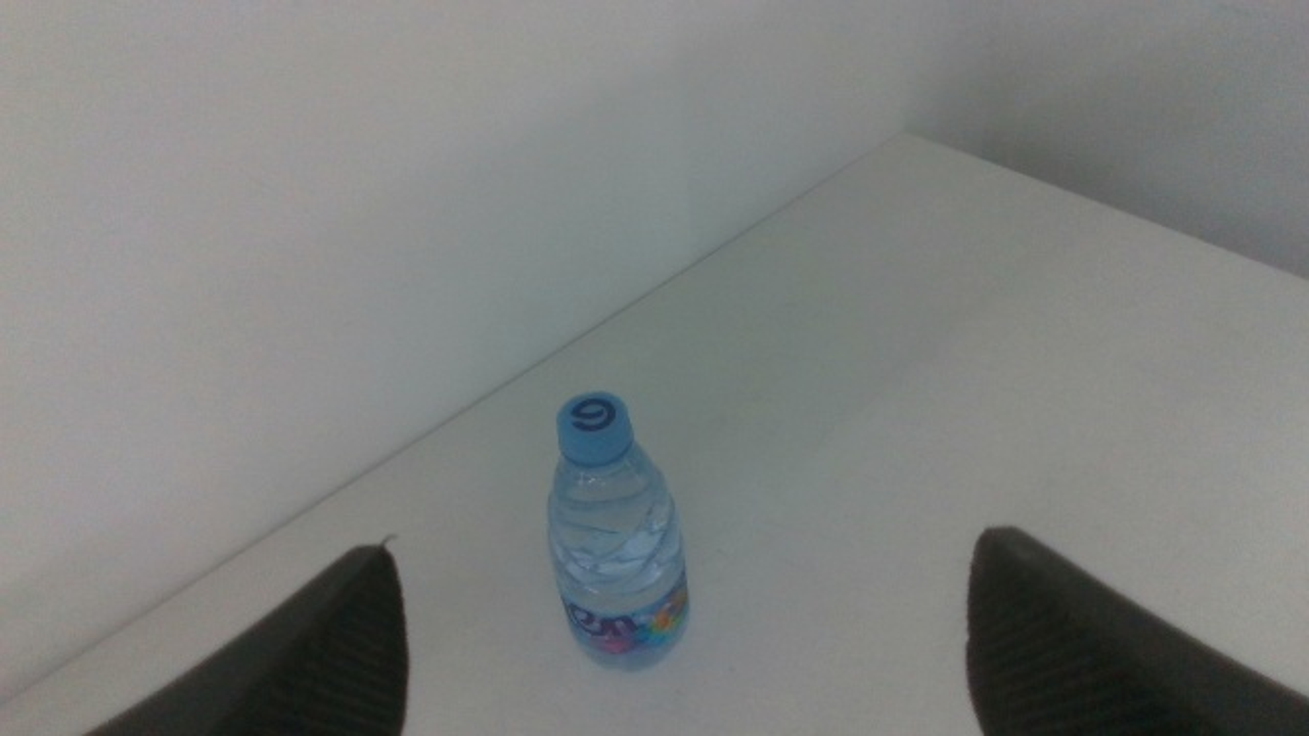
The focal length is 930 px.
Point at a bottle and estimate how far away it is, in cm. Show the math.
Pixel: (616, 532)
Edge pixels: (551, 541), (676, 519)
Apparent size = √((676 − 551)² + (541 − 519)²) = 127 px
Physical size ≈ 5.9 cm
Distance from the camera = focal length × physical size ÷ apparent size = 930 × 5.9 ÷ 127 = 43.2 cm
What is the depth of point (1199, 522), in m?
0.533
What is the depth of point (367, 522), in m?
0.620
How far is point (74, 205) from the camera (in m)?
0.431
